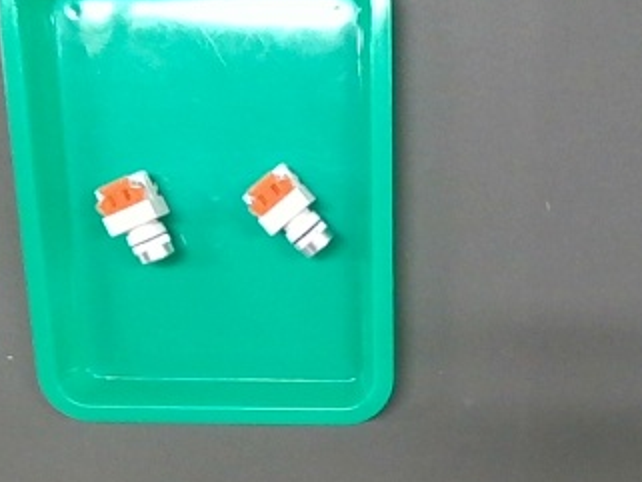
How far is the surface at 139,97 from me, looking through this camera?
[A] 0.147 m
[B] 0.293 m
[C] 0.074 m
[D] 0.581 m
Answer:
[D]
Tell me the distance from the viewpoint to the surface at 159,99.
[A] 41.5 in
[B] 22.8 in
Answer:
[B]
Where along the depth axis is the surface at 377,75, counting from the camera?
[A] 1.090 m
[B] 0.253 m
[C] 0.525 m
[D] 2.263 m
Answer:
[C]
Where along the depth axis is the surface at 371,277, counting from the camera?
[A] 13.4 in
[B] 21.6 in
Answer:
[B]
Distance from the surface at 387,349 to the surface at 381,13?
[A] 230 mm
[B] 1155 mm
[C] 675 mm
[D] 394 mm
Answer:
[A]
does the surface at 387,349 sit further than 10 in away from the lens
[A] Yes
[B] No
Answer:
[A]
